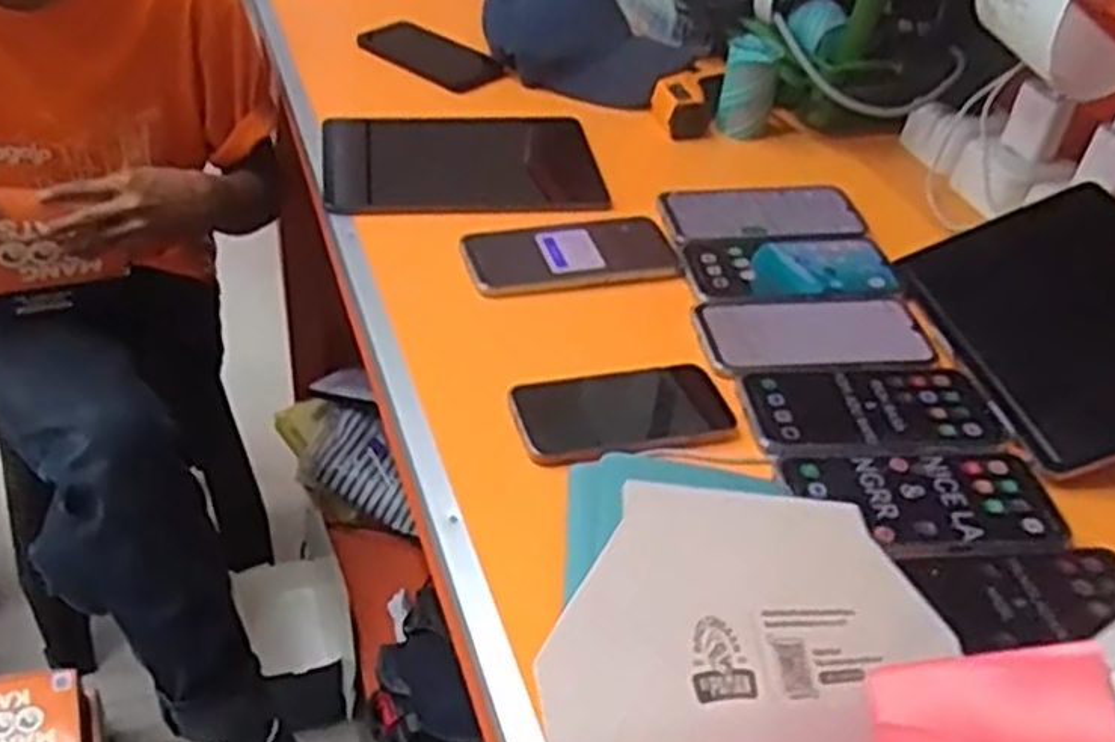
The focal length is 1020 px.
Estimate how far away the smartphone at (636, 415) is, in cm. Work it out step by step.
Opposite edges: (517, 426), (725, 400)
Real span across the line of sight: about 14.5 cm
Span in pixels = sqrt((725 - 517)^2 + (426 - 400)^2) = 210 px
Distance from the camera = focal length * real span / span in pixels = 1020 * 14.5 / 210 = 70.4 cm
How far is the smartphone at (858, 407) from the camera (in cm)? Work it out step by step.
Opposite edges: (747, 415), (990, 406)
Real span across the line of sight: about 17.0 cm
Span in pixels = sqrt((990 - 747)^2 + (415 - 406)^2) = 243 px
Distance from the camera = focal length * real span / span in pixels = 1020 * 17.0 / 243 = 71.4 cm
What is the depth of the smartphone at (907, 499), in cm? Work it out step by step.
Opposite edges: (791, 493), (1044, 488)
Real span across the line of sight: about 16.2 cm
Span in pixels = sqrt((1044 - 791)^2 + (493 - 488)^2) = 253 px
Distance from the camera = focal length * real span / span in pixels = 1020 * 16.2 / 253 = 65.3 cm
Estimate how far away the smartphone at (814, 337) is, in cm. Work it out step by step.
Opposite edges: (701, 340), (923, 334)
Real span across the line of sight: about 16.9 cm
Span in pixels = sqrt((923 - 701)^2 + (340 - 334)^2) = 222 px
Distance from the camera = focal length * real span / span in pixels = 1020 * 16.9 / 222 = 77.6 cm
